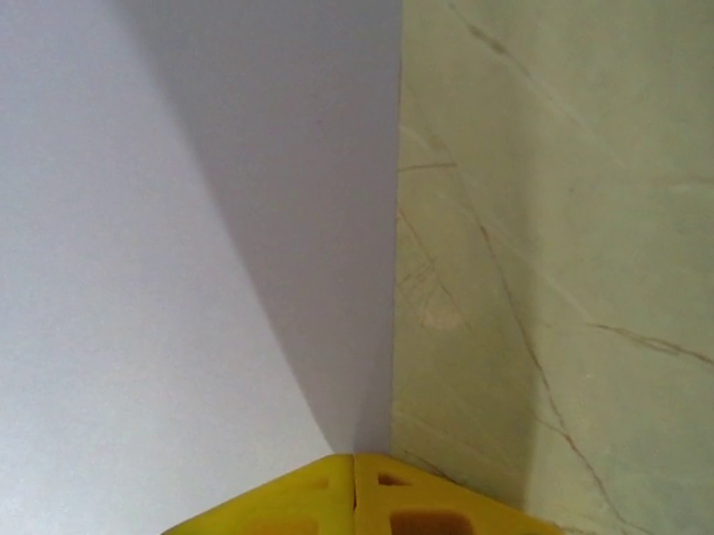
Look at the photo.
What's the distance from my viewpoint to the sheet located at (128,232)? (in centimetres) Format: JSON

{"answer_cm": 8.3}

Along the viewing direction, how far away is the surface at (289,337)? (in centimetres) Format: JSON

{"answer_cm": 8.3}

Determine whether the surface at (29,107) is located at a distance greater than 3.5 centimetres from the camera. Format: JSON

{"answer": true}

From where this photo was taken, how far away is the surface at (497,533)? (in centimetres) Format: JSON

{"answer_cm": 6.3}

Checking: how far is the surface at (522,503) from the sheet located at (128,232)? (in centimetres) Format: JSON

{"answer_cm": 7.2}

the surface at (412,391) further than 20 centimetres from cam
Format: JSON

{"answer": false}

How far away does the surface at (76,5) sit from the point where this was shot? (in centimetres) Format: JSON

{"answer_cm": 7.4}

